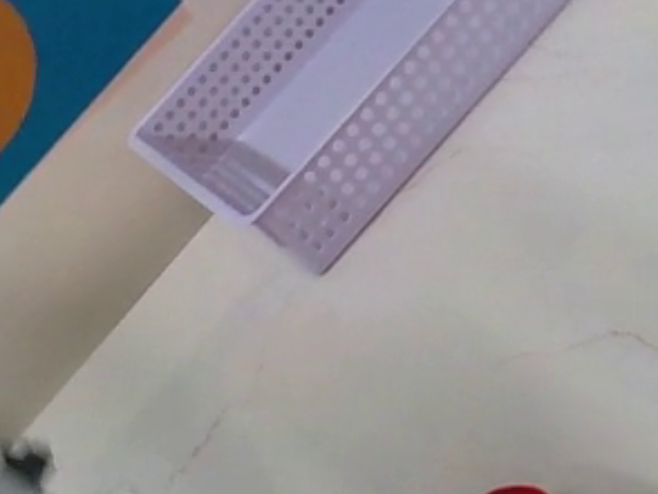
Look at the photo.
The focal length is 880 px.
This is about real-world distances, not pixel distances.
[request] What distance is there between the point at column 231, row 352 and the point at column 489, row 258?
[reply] 207 mm
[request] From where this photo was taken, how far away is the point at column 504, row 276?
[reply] 537 mm
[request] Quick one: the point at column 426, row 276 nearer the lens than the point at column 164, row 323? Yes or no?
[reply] Yes
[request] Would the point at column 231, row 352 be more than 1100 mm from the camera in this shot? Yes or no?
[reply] No
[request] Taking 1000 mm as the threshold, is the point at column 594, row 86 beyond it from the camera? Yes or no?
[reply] No
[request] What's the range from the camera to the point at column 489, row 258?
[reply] 552 mm
